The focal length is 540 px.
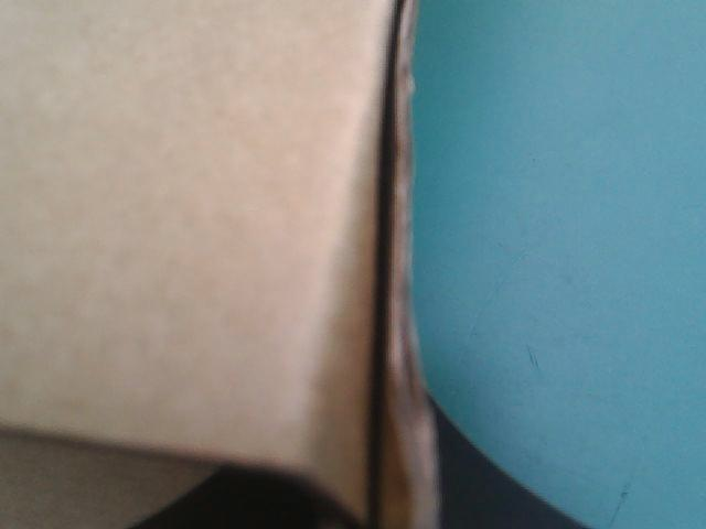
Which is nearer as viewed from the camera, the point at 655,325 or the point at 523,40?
the point at 655,325

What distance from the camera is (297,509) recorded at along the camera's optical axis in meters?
0.06

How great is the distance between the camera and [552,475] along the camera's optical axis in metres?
0.19

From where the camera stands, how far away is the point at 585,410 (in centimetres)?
19.9

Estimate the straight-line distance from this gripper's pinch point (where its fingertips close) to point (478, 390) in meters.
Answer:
0.10

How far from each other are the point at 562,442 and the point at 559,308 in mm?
51

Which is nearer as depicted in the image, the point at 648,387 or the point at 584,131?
the point at 648,387

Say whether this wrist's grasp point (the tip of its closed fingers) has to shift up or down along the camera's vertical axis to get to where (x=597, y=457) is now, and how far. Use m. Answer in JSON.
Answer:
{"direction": "down", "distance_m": 0.044}

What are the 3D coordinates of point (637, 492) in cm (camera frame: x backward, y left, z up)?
(-18.4, -9.6, -8.5)

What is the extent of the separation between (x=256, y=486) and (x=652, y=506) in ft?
0.56

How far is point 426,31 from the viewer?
30.0 cm

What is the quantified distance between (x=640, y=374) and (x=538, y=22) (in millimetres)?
183

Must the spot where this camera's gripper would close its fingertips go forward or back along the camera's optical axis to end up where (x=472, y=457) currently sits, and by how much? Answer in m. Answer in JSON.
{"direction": "back", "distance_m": 0.047}

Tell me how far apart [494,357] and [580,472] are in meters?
0.05

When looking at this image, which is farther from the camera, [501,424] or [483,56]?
[483,56]

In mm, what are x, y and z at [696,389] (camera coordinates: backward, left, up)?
(-195, -122, -54)

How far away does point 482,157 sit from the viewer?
25.8 cm

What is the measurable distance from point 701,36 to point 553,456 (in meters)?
0.21

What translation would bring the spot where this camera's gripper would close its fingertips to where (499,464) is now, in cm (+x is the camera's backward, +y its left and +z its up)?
(-7.7, -5.2, -5.0)

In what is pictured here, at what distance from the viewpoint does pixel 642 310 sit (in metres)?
0.21

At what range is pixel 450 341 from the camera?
0.731 ft

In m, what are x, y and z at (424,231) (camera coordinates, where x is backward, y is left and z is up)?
(-0.248, -0.033, 0.003)

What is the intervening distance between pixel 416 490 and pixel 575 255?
0.594 feet

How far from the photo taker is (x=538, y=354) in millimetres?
212

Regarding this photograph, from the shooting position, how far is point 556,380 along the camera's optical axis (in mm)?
206
